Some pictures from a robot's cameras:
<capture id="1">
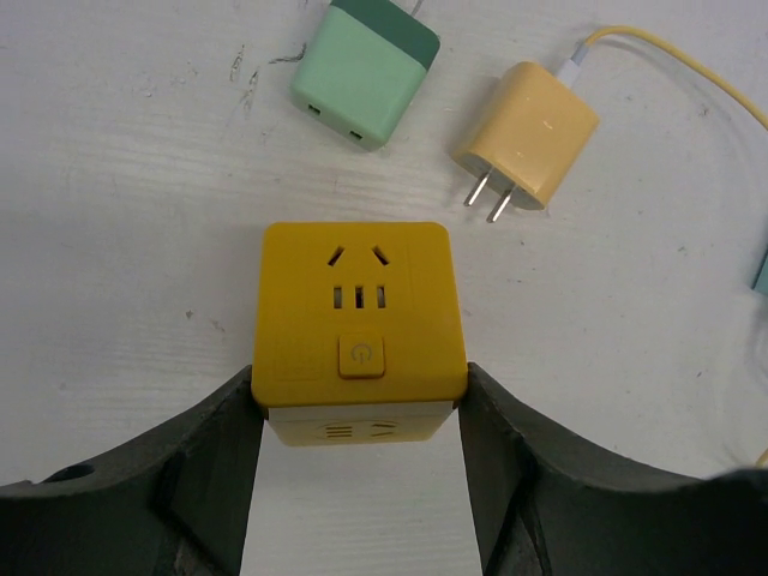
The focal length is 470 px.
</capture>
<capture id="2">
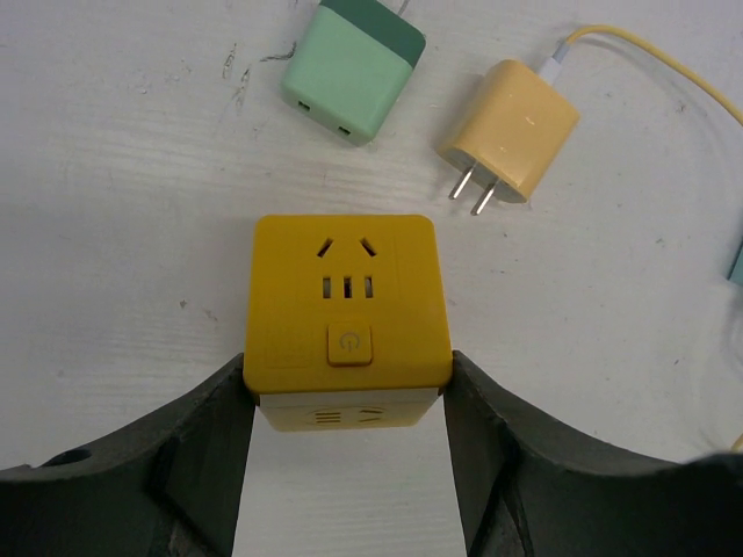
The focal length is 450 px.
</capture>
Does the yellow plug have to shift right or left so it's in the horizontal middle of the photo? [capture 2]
Left
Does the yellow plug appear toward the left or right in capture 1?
Right
